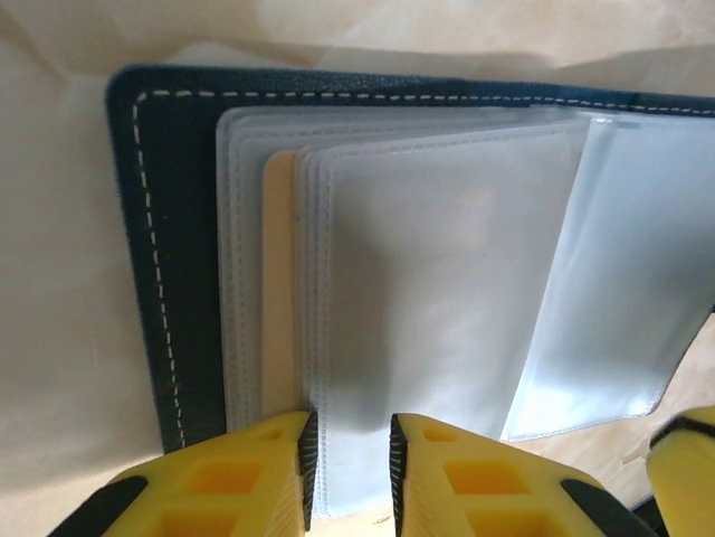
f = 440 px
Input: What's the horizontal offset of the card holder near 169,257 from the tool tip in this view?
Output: About 30 millimeters left, I think.
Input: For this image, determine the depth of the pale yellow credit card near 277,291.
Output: Around 75 millimeters.
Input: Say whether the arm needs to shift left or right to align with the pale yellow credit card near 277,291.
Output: My answer: left.
